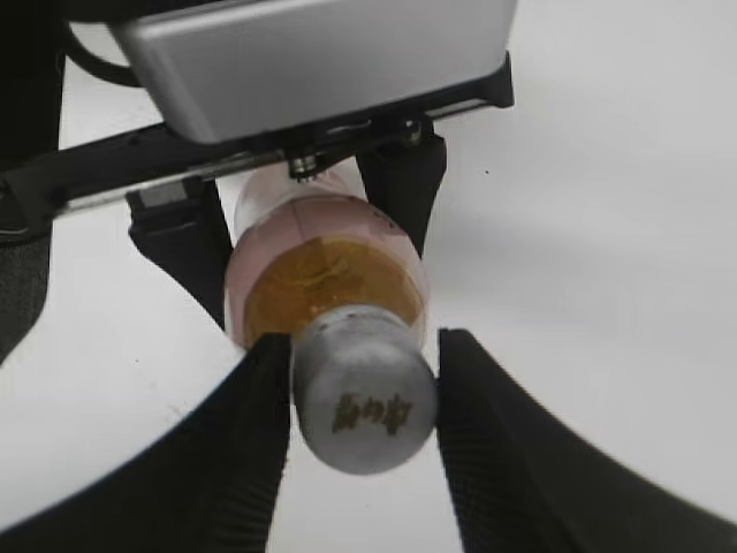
Say the depth of pixel (258, 433).
=> 9.0 centimetres
Roughly how far is pixel (30, 173) from pixel (48, 255) in the actual scene?
=> 15.3 centimetres
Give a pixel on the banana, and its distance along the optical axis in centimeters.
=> not found
Estimate the true distance between pixel (516, 375) and the cap at pixel (365, 392).
=> 27.5 centimetres
